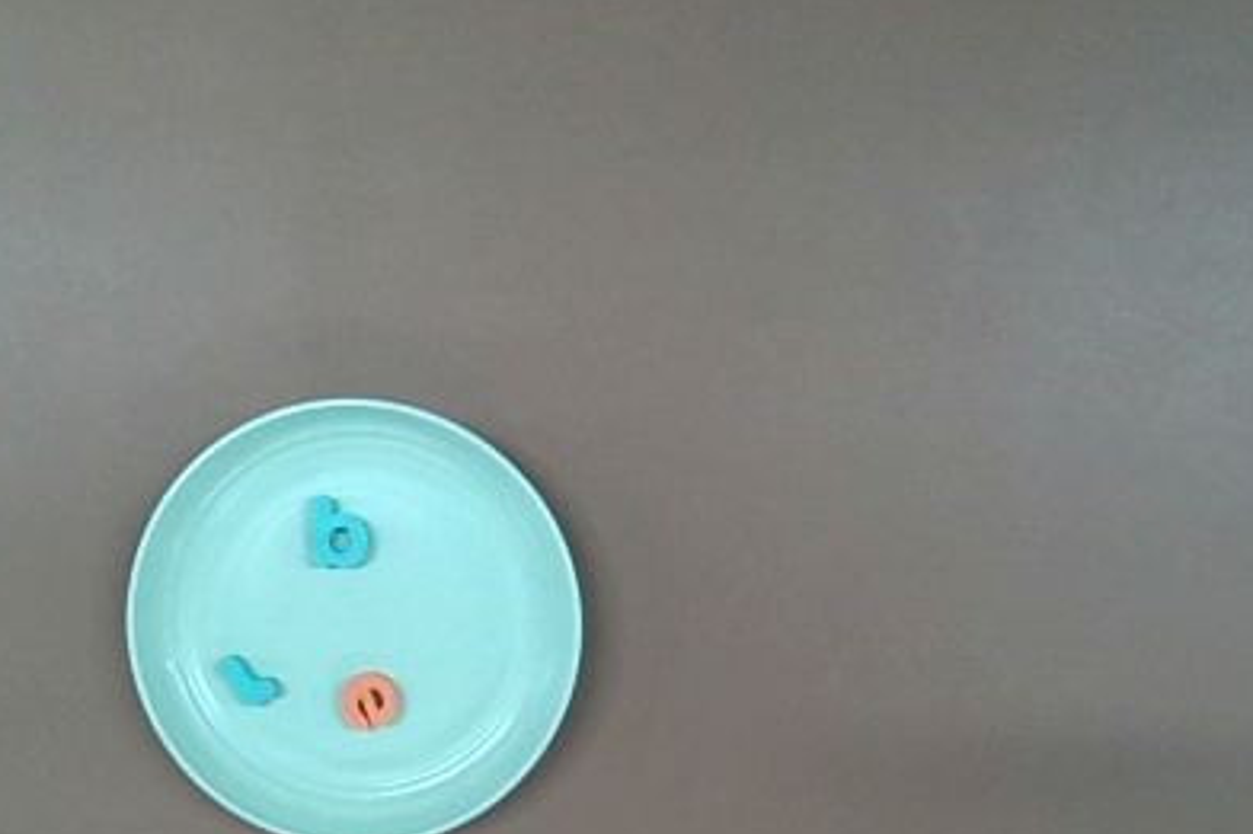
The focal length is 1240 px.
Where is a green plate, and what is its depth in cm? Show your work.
Position in the image: (254, 583)
Edge pixels: (126, 624), (580, 624)
Span in the image = 580 - 126 = 454 px
Physical span ≈ 19.9 cm
Depth = focal length · physical span / span in the image = 1240 · 19.9 / 454 = 54.4 cm
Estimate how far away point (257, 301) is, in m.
0.548
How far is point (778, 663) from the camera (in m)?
0.561
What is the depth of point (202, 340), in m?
0.551
